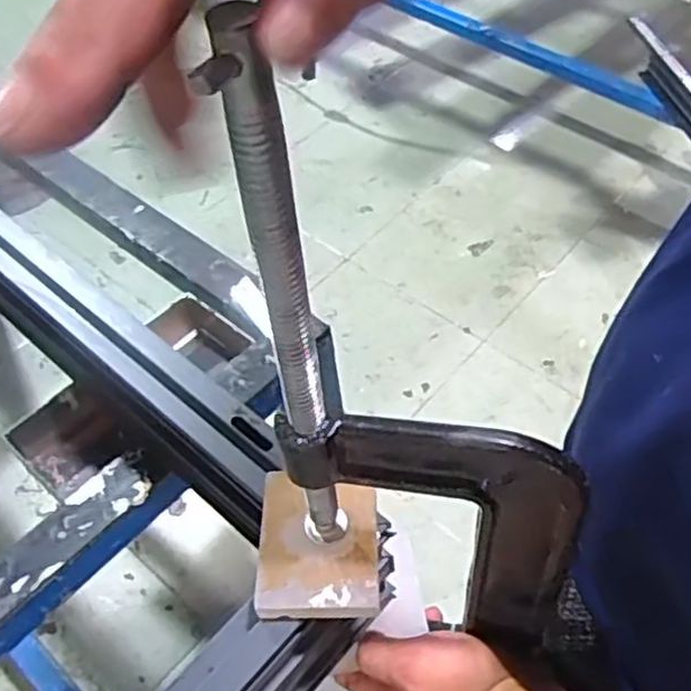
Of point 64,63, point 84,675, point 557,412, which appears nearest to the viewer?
point 64,63

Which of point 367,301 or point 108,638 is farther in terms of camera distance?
point 367,301

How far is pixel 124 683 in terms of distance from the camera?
4.086 ft

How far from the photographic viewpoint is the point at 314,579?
0.378 metres

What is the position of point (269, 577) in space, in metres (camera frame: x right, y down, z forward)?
(-0.038, 0.117, 0.380)

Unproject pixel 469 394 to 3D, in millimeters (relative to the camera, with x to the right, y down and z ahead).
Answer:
(254, 100, 1527)

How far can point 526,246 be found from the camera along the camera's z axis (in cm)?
176.7

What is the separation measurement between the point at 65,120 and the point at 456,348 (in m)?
1.488

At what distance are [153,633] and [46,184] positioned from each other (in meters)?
0.826

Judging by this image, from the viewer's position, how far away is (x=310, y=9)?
0.171 m

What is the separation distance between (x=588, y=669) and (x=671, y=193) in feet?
5.229

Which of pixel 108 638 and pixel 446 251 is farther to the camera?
pixel 446 251

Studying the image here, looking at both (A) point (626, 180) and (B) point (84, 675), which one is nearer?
(B) point (84, 675)

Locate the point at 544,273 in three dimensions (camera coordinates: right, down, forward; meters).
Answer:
(0.456, -0.164, 1.708)

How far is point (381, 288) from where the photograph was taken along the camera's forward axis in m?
1.728

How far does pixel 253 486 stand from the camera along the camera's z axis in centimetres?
45.5

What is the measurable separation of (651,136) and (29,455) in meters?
1.868

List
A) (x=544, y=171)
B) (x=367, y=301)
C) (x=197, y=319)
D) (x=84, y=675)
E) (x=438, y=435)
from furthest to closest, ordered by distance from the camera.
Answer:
(x=544, y=171)
(x=367, y=301)
(x=84, y=675)
(x=197, y=319)
(x=438, y=435)

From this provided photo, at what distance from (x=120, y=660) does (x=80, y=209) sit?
0.820m

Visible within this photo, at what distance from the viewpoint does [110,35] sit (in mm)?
140

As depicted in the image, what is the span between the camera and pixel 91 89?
0.142 m

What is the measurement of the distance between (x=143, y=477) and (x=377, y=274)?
4.019 ft

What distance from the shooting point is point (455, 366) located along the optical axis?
157.2cm
